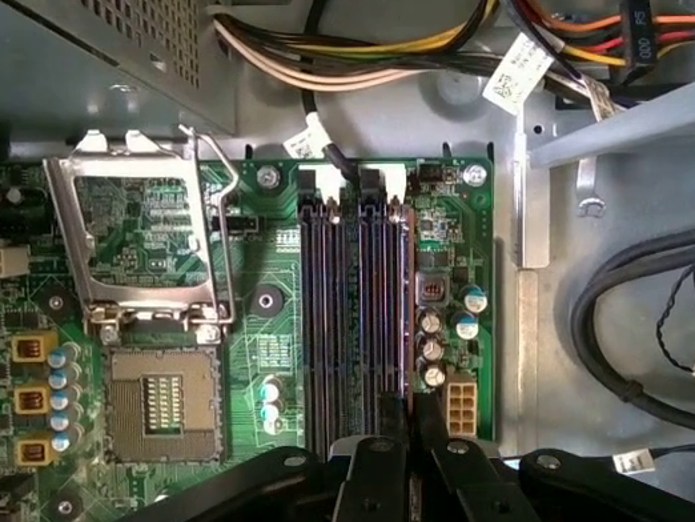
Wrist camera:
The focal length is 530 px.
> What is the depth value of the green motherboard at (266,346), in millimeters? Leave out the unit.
189
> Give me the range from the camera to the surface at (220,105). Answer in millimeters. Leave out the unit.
172
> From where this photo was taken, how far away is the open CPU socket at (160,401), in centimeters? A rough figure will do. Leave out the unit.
19
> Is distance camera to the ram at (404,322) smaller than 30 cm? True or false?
true
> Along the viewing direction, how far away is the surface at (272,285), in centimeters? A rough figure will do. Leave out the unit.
19
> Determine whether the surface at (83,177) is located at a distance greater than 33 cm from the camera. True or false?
false
